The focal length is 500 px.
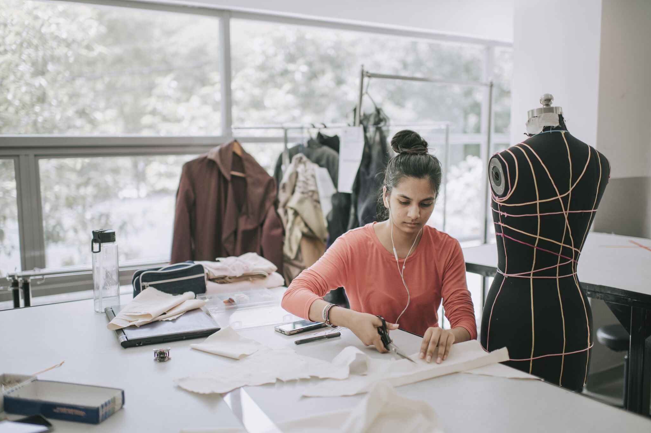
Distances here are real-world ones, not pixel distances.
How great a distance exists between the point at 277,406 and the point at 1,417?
20.8 inches

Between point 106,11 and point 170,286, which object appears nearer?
point 170,286

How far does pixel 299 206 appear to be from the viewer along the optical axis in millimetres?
2900

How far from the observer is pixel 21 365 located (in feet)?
4.12

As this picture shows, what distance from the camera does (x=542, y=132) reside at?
1.40m

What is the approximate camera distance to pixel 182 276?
6.04 feet

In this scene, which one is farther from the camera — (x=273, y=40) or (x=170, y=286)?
(x=273, y=40)

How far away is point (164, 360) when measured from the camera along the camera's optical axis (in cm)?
127

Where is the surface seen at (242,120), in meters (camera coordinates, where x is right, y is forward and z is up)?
(-0.57, 3.41, 0.65)

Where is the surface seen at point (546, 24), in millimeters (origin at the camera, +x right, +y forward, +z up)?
(1346, 3059, 1173)

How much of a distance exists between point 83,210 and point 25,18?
3.48ft

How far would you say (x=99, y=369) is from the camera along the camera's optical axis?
4.02ft

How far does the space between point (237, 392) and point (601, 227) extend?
2.65 m

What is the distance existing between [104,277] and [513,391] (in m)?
1.37

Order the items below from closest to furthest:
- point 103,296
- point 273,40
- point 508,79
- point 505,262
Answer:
point 505,262, point 103,296, point 273,40, point 508,79

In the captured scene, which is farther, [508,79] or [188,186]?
[508,79]

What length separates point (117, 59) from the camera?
9.79 ft

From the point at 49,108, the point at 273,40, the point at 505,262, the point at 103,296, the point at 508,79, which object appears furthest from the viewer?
the point at 508,79

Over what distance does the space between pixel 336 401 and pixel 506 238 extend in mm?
689

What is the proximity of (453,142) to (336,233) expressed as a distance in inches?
73.2

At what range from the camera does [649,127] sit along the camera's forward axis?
2.96m

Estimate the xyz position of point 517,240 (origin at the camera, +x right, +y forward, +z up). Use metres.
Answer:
(0.53, 1.37, -0.07)

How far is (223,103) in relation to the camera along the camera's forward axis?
3.22m
